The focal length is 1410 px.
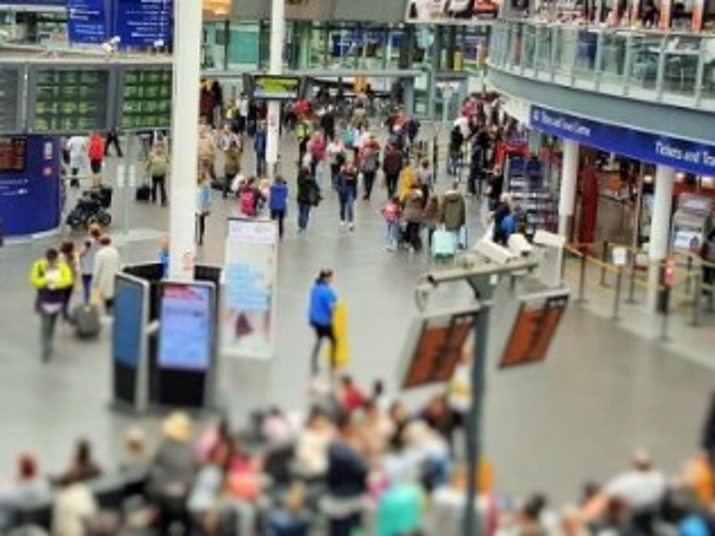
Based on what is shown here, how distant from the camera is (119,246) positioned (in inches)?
909

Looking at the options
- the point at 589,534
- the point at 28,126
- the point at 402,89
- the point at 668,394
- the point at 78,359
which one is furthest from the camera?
the point at 402,89

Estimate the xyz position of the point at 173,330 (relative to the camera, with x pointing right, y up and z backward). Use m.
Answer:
(-1.75, -0.59, -13.37)

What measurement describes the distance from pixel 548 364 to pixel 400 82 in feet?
133

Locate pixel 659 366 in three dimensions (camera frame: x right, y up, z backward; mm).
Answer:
(2727, -891, -12830)

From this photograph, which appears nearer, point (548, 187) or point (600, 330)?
point (600, 330)

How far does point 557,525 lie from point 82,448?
11.0 feet

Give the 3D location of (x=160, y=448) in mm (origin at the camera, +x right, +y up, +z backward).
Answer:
(-1416, -1292, -10106)

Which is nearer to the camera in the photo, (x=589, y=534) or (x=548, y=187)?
(x=589, y=534)

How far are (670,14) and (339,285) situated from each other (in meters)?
11.5

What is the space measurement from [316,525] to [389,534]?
0.50 meters

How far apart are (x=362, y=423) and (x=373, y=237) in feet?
50.7

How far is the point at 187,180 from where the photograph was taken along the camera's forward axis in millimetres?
15339

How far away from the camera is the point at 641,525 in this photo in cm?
976

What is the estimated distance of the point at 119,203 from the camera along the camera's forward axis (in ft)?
92.5

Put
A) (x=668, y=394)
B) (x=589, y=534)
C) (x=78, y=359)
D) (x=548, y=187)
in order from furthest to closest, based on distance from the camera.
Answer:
(x=548, y=187)
(x=78, y=359)
(x=668, y=394)
(x=589, y=534)

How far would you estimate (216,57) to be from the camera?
160 ft

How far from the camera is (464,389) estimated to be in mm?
10674

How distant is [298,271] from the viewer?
21.8 meters

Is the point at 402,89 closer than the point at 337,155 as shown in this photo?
No

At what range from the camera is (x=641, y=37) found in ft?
61.7

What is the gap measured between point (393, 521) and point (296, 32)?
44588 mm

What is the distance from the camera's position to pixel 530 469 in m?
10.7
